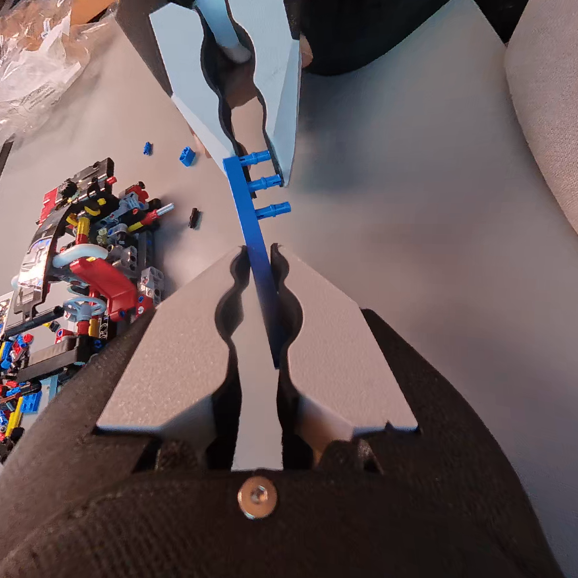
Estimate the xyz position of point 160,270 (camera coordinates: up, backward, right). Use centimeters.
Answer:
(1.5, -24.0, -10.1)

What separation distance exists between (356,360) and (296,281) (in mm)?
37

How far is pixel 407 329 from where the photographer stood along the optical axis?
162mm

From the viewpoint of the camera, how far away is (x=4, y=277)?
1.070 feet

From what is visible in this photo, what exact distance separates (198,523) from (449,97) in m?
0.239

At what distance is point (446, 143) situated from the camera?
189 mm

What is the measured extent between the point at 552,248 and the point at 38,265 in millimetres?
270

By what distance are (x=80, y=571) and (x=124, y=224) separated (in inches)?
9.21

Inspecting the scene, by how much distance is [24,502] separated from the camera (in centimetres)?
5.0

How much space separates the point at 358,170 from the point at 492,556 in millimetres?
193

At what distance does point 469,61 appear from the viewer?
0.202 meters

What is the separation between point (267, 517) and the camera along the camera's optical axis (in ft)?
0.166

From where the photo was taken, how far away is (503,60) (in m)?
0.193

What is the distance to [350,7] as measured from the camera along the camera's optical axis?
22.9 cm

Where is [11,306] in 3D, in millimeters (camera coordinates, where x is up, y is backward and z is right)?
(-17, -301, -284)

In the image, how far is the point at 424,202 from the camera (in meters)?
0.182

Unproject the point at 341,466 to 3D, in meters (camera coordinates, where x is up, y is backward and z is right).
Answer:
(-0.032, -0.060, 0.009)
